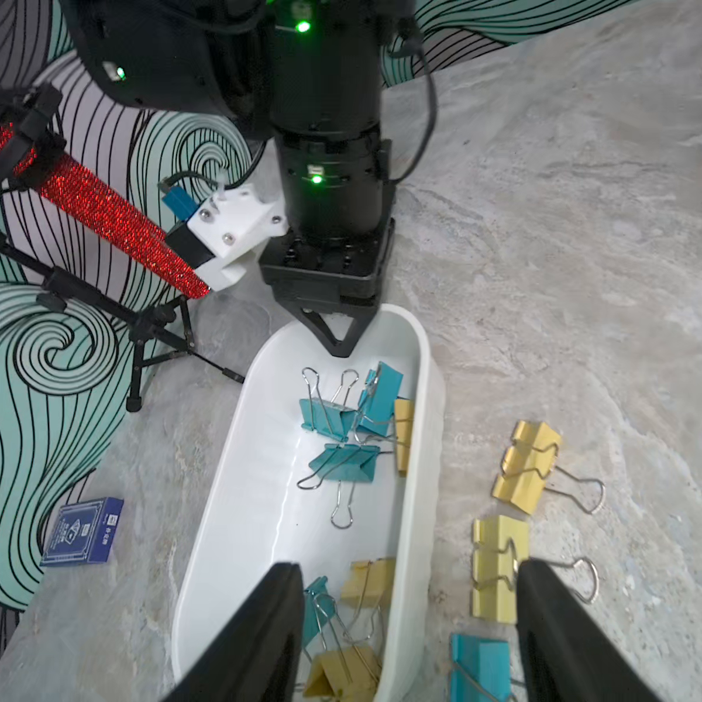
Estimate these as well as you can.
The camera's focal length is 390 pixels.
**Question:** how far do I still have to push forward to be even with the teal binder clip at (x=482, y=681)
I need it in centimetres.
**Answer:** approx. 4.9 centimetres

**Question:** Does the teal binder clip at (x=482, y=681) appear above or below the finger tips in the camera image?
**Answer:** below

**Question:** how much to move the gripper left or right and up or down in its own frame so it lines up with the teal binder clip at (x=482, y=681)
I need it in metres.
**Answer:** right by 0.039 metres / down by 0.144 metres

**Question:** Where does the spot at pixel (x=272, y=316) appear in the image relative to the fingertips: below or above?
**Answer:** above

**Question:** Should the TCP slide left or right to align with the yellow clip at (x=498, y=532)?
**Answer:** right

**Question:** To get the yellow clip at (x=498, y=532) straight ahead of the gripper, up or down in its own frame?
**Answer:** down

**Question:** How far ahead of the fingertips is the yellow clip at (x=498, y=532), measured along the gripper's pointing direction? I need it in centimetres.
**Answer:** approx. 9.6 centimetres

